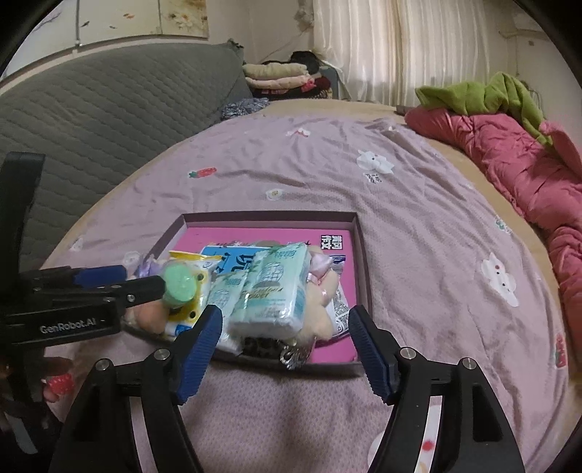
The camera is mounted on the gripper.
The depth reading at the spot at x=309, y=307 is 17 cm.
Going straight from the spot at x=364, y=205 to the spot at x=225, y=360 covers 31 cm.
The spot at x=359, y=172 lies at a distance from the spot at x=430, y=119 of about 60 cm.
